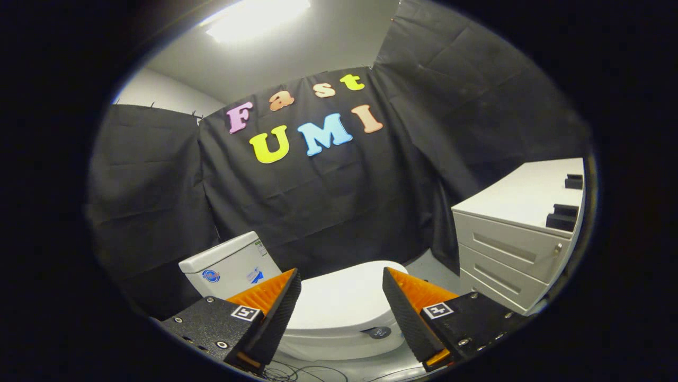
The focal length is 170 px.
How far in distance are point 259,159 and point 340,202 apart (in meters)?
0.751

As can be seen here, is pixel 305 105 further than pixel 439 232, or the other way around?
pixel 305 105

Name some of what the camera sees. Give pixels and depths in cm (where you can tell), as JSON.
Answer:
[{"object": "ceiling light", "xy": [254, 18]}, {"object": "tank", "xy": [230, 265], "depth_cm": 39.6}, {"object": "black cloth", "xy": [328, 201], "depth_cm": 124.5}, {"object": "small dark round sticker", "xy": [379, 332]}, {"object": "lid", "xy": [341, 300]}, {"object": "white cabinet", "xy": [516, 239]}]

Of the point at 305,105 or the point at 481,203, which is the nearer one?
the point at 481,203

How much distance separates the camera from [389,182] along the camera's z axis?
1262 millimetres

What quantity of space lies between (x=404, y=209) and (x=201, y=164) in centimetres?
175.3

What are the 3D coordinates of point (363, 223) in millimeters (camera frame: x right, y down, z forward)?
(146, 255, 1248)

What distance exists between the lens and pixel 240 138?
3.944 ft

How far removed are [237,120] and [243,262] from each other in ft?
4.750

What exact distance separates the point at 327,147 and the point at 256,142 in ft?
1.984

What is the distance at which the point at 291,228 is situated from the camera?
3.956ft

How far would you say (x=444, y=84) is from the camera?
61.1cm

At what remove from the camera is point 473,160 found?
685mm

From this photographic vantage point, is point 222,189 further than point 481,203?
Yes

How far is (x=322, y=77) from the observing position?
1.340 meters

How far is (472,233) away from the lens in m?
0.315

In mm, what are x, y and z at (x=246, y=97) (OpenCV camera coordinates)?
(-994, -1120, 1248)

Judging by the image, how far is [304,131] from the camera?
1.263 metres
